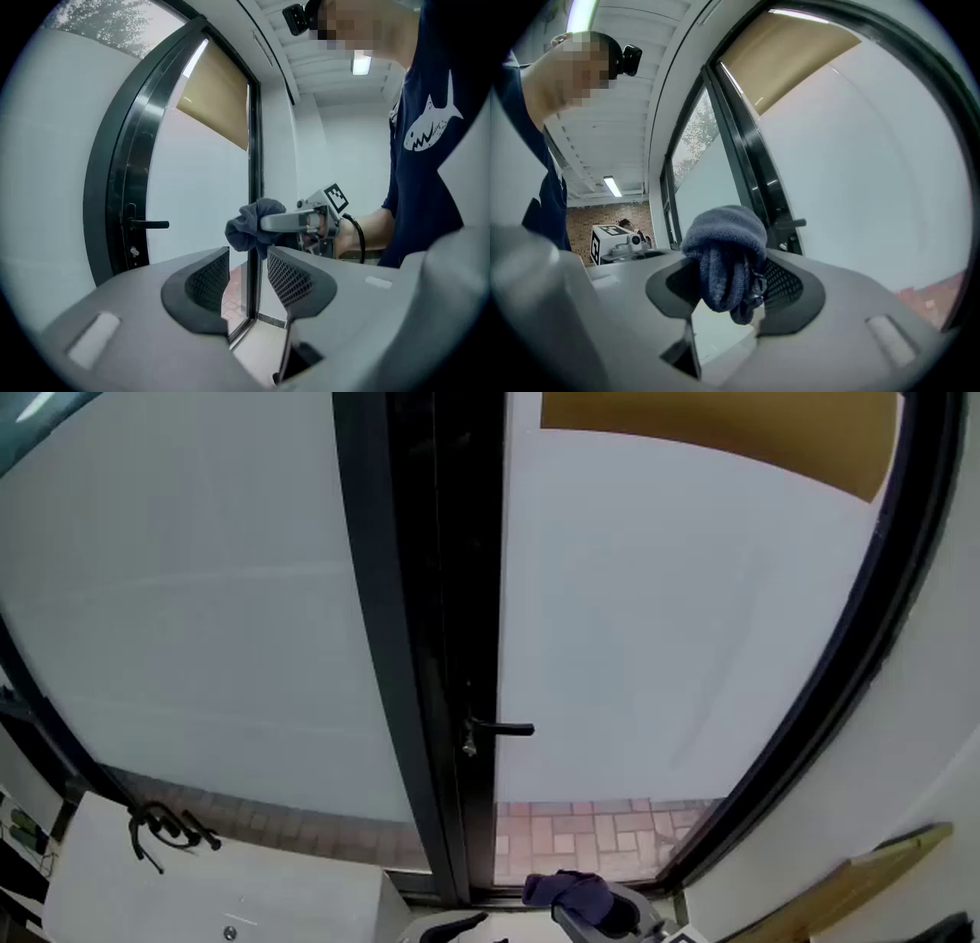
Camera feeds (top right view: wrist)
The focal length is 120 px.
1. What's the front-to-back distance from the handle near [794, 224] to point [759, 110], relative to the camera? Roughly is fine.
around 12 centimeters
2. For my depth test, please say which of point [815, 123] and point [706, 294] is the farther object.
point [815, 123]
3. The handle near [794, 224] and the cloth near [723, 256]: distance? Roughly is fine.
around 33 centimeters
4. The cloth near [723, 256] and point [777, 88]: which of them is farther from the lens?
point [777, 88]
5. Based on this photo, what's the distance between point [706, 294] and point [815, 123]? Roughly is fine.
around 49 centimeters
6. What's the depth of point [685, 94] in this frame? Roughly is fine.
around 107 centimeters
